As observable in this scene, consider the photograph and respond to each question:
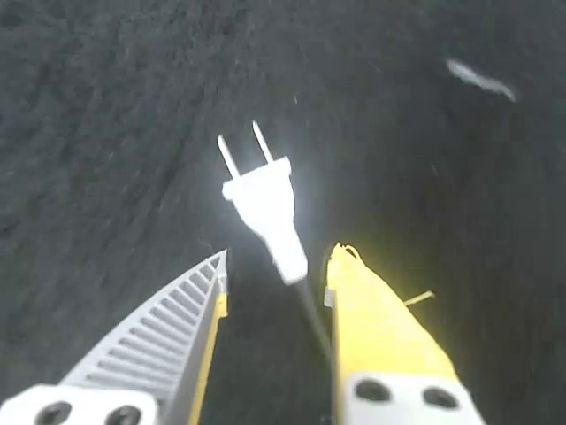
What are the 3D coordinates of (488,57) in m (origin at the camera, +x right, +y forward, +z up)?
(0.076, 0.143, 0.053)

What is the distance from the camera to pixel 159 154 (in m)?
0.131

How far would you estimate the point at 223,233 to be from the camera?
13.5 cm

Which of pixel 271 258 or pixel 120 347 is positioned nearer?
pixel 120 347

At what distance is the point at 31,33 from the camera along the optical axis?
0.407 ft

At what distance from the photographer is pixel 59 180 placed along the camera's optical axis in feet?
0.419

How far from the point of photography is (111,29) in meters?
0.127

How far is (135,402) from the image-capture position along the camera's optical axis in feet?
0.225

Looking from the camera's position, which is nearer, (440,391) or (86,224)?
(440,391)

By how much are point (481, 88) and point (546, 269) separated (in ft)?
0.236

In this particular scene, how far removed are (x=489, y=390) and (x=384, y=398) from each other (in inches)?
4.16

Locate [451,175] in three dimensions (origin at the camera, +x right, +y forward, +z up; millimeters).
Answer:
(64, 144, 11)

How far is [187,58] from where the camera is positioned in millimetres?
130

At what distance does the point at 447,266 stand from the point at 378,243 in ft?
0.090

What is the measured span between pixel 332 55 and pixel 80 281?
0.365 feet

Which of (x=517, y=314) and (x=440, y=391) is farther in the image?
(x=517, y=314)

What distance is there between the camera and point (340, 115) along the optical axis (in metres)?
0.137

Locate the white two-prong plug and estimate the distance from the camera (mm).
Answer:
(266,199), 135 mm
